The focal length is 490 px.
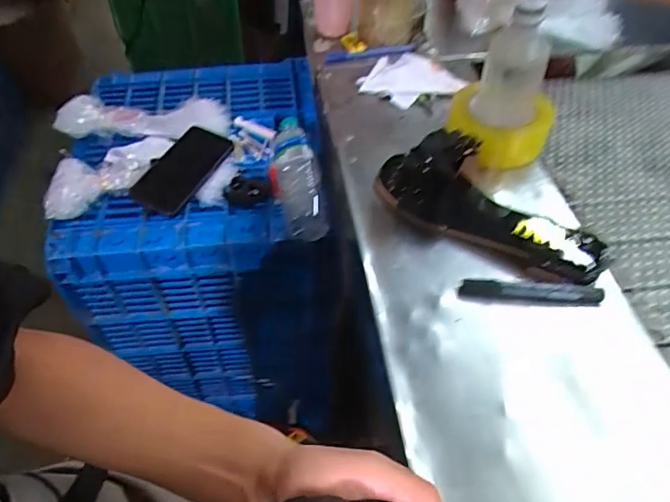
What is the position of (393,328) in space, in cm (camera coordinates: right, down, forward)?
(5.5, 7.3, 45.8)

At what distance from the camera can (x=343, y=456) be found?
0.966 feet

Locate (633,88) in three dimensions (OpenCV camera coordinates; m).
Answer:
(0.489, -0.266, 0.800)

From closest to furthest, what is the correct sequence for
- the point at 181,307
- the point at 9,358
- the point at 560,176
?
the point at 9,358 → the point at 560,176 → the point at 181,307

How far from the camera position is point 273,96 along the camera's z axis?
94.0 centimetres

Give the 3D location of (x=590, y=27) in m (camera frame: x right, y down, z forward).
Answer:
(0.448, -0.394, 0.858)

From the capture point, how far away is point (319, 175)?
71.3cm

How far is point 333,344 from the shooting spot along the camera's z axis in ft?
3.056

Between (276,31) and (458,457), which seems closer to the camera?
(458,457)

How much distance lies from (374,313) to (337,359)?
19.59 inches

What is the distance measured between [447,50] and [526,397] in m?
0.585

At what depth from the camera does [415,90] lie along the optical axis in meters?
0.702

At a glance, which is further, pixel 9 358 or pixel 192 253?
pixel 192 253

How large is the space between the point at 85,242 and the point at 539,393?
593mm

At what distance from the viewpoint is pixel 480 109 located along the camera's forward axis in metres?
0.616

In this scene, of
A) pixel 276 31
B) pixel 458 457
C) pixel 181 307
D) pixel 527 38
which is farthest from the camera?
pixel 276 31

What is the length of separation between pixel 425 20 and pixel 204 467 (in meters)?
0.729

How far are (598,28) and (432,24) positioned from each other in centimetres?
31.5

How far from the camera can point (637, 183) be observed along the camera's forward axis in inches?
25.12

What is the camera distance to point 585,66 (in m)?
1.060

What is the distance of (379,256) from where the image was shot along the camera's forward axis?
20.23 inches

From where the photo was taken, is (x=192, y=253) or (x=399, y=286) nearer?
(x=399, y=286)

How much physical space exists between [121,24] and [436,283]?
4.856 ft
